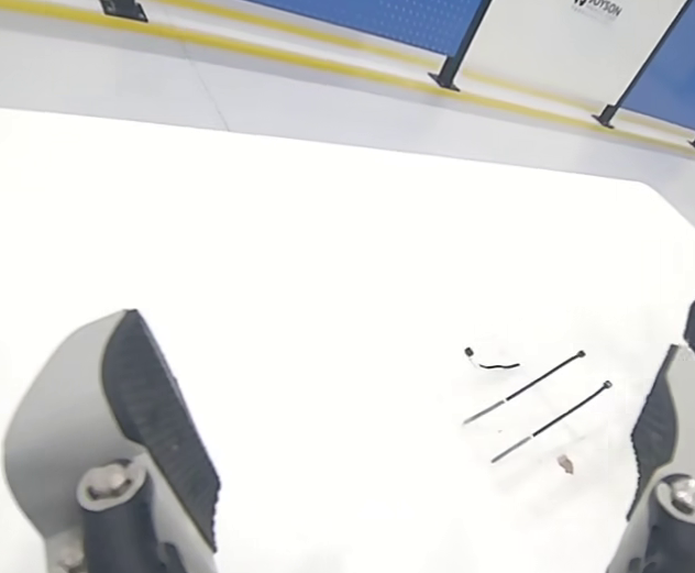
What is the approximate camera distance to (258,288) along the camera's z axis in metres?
0.34

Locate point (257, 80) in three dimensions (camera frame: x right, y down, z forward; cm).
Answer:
(-31.6, -72.8, 195.8)

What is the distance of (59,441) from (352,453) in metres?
0.20

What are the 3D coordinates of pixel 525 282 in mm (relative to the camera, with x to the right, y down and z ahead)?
(159, -4, 461)

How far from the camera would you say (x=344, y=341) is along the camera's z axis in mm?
331

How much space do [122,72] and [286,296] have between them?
5.362ft

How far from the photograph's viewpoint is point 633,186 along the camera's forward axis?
0.77 metres

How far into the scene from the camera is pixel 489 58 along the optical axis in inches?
103.32

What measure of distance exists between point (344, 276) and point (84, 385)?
0.29 m

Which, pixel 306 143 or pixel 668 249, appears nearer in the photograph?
pixel 306 143

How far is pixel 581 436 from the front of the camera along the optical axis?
0.34 metres

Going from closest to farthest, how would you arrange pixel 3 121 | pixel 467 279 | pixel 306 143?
pixel 3 121
pixel 467 279
pixel 306 143

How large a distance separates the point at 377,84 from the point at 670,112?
91.76 inches

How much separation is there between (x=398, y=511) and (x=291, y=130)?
167.8 cm

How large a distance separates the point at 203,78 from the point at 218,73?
0.260 ft

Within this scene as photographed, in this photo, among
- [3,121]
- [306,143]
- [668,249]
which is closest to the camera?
[3,121]

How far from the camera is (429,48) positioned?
245.3 cm

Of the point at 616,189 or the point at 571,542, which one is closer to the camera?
the point at 571,542

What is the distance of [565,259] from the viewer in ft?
1.70

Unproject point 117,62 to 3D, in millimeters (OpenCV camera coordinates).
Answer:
(-703, -683, 1717)

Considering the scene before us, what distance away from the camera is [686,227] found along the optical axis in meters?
0.74

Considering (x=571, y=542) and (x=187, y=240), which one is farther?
(x=187, y=240)

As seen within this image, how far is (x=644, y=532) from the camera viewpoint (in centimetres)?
7.3
